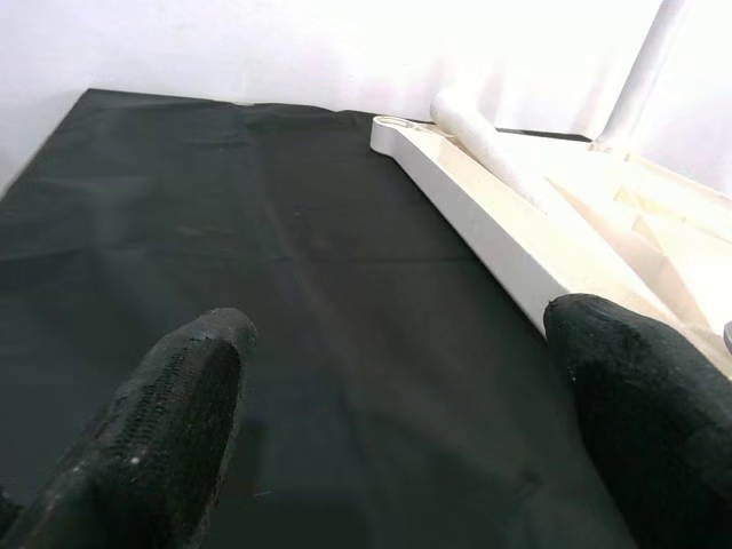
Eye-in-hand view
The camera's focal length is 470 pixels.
Query: Give the depth of pixel (x=339, y=359) relative to the camera.
Result: 230 millimeters.
Query: If I drew a straight line from pixel (x=76, y=136) to pixel (x=189, y=389), how long would it be?
Result: 419 millimeters.
Query: What's the distance between pixel (x=396, y=264) and pixel (x=339, y=359)?
Result: 103 millimeters.
Query: Is pixel (x=189, y=389) set back farther from the camera than pixel (x=540, y=208)? (Y/N)
Result: N.
Query: Along the viewing direction, how far away is pixel (x=224, y=215)?
Result: 325 millimeters.
Query: What's the distance to pixel (x=396, y=264) from the camera position?
Result: 315 millimeters.
Query: what's the real distance pixel (x=595, y=77) to pixel (x=224, y=215)
Result: 632 millimeters.
Query: Distance of pixel (x=595, y=77) from the lens?
Result: 698 millimeters.
